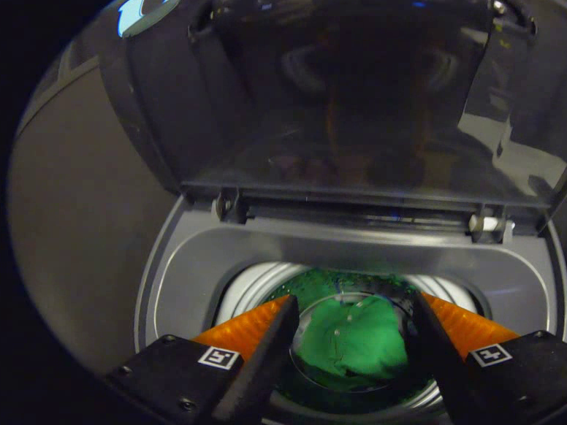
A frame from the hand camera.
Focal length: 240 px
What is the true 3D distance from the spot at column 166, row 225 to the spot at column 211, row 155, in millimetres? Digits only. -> 110
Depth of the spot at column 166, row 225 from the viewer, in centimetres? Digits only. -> 24.8
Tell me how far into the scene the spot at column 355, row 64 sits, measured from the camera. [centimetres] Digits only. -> 9.7
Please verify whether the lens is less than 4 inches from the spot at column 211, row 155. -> No
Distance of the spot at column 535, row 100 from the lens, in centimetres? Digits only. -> 6.0
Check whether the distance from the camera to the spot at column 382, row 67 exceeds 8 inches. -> No
